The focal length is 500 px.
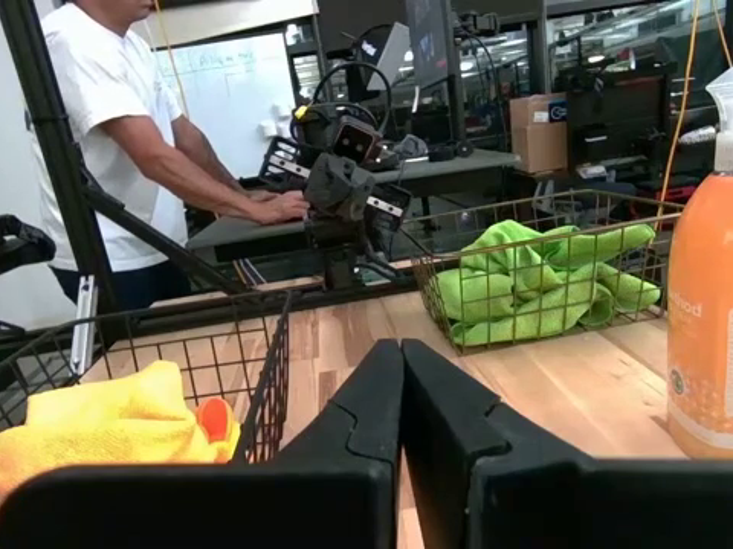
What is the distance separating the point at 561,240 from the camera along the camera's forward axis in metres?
0.50

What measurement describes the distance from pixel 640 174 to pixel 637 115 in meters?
0.26

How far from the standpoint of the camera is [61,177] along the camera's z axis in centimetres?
67.5

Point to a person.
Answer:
(127, 138)

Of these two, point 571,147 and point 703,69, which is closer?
point 571,147

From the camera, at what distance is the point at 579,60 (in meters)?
3.12

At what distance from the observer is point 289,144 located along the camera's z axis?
0.58 m

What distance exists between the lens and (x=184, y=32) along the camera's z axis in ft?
10.99

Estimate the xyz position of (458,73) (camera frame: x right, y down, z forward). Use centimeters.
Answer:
(21.3, -46.5, 115.7)

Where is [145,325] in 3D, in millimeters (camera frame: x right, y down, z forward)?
(-346, 80, 768)

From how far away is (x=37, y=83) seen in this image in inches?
25.01

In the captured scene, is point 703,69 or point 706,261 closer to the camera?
point 706,261

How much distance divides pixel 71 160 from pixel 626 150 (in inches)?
89.43

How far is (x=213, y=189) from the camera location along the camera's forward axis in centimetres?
93.3

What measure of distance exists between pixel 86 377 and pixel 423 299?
46.8 cm

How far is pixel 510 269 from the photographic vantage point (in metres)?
0.53

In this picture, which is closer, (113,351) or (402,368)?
(402,368)

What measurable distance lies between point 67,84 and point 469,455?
1.05 m
